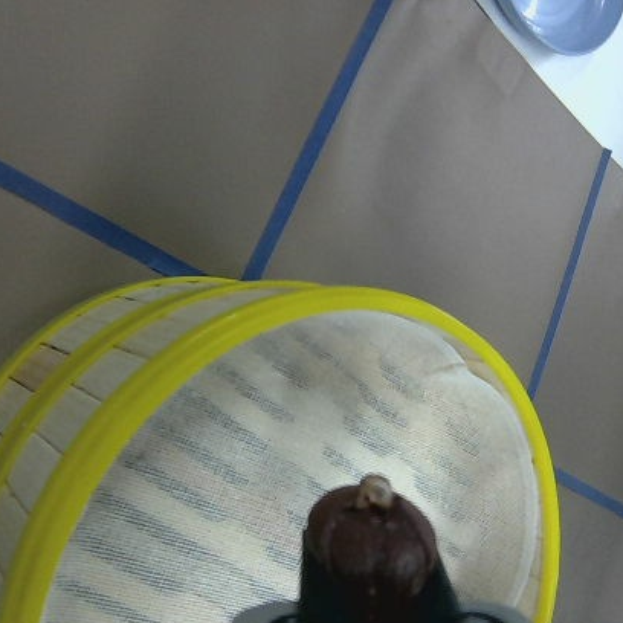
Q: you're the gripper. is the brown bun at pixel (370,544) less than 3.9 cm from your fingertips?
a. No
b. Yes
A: b
